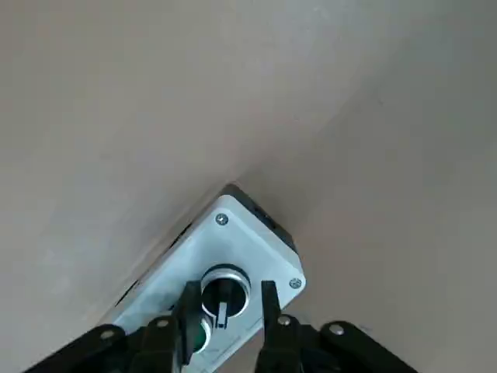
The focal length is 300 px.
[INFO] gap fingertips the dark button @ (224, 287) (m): 0.008
